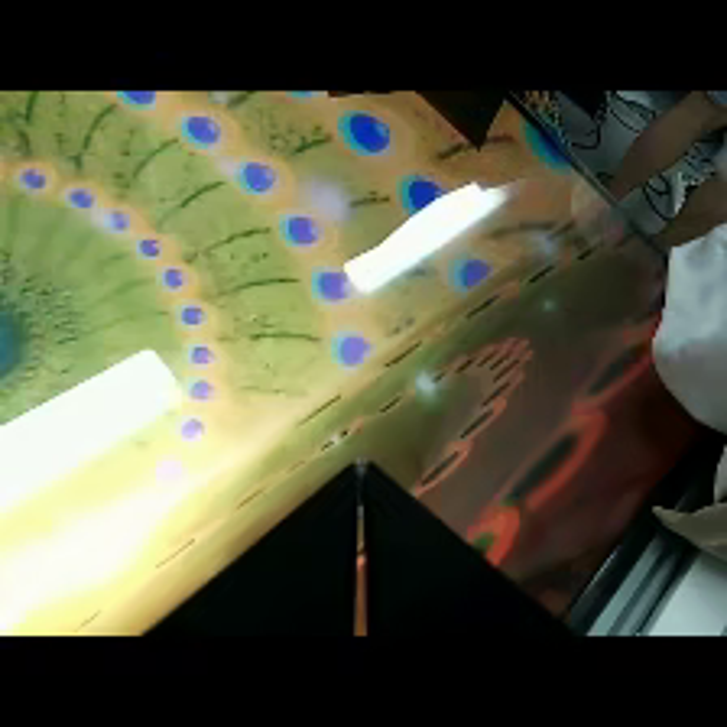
<question>is the surface at [222, 491] nearer to camera compared to the surface at [381, 283]
a. No b. Yes</question>
<answer>b</answer>
<question>What's the range from the camera to the surface at [199, 332]?
a. 0.697m b. 1.037m</question>
<answer>a</answer>
<question>Checking: how far is the surface at [624, 397] from my camera right now?
a. 0.868m b. 1.302m</question>
<answer>a</answer>
